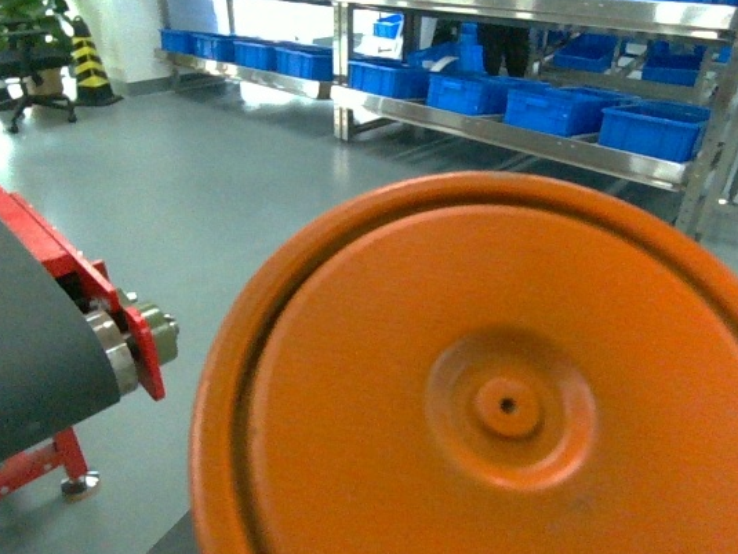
> Estimate how far the round orange cap near (508, 405) lies from the spot at pixel (395, 405) in the physical scene. Roughly is fine.
about 22 millimeters
> What's the z-distance of the spot at pixel (244, 345) from the camera? Roughly is fine.
about 112 millimeters
